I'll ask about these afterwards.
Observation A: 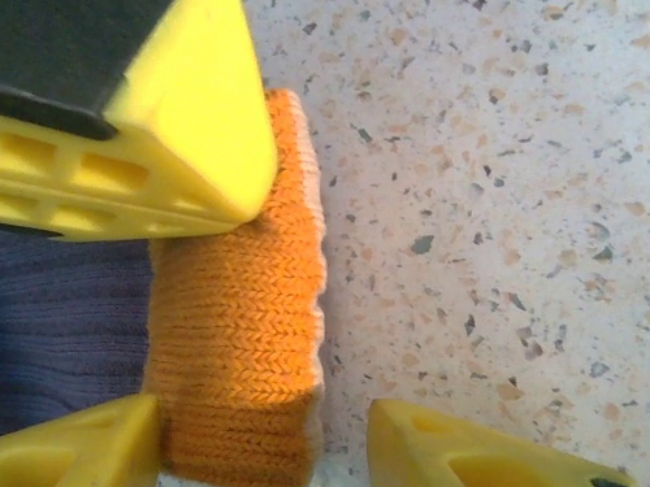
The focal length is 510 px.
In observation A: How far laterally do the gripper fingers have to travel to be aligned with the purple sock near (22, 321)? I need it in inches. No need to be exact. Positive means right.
-3
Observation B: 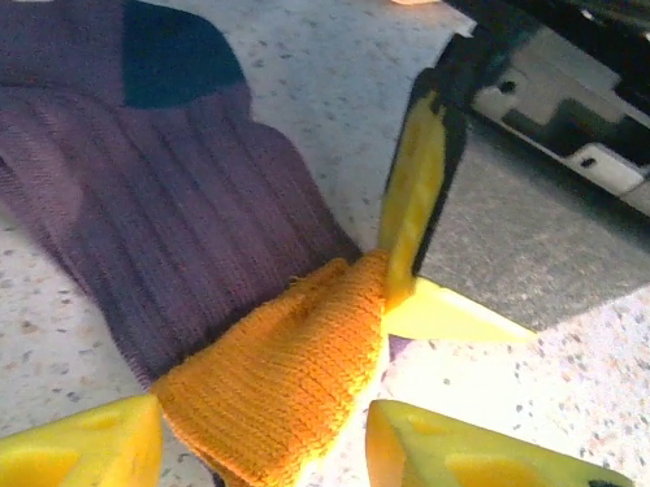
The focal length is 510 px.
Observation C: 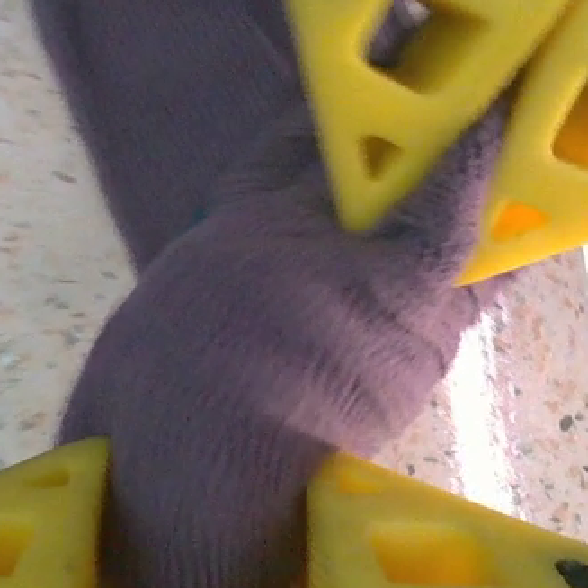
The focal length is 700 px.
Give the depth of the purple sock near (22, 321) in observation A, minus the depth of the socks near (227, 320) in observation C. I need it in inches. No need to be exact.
3
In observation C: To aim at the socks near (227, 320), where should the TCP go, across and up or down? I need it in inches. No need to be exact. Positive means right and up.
+0, +1
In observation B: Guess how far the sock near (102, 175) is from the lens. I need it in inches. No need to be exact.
6
